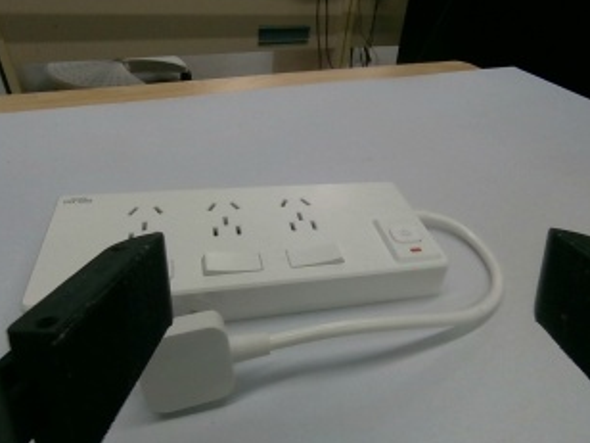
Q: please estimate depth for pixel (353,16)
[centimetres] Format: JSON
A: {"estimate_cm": 161.3}
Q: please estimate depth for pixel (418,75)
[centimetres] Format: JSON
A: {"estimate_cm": 57.5}
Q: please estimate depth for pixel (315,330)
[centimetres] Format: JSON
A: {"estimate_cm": 18.8}
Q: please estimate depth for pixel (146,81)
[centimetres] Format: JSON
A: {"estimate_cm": 200.6}
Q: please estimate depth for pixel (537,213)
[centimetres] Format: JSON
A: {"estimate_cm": 32.4}
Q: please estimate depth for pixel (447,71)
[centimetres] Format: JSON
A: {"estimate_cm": 66.6}
